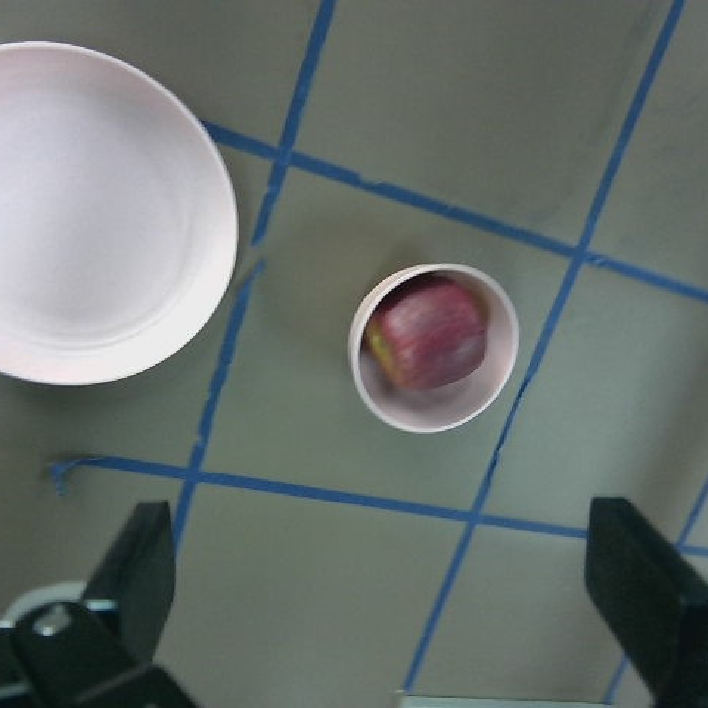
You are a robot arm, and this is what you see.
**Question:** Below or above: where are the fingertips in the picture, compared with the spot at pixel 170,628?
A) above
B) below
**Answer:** A

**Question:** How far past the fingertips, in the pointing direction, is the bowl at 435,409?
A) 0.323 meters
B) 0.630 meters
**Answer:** A

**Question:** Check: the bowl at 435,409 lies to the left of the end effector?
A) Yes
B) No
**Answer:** B

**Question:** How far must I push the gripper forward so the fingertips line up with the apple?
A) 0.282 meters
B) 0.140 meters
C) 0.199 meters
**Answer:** A

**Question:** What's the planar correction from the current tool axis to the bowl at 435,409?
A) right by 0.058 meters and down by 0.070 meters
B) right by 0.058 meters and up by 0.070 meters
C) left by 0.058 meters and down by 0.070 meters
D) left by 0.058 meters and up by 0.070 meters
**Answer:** A

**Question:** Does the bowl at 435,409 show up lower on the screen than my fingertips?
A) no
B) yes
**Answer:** A

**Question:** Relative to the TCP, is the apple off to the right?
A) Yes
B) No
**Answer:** A

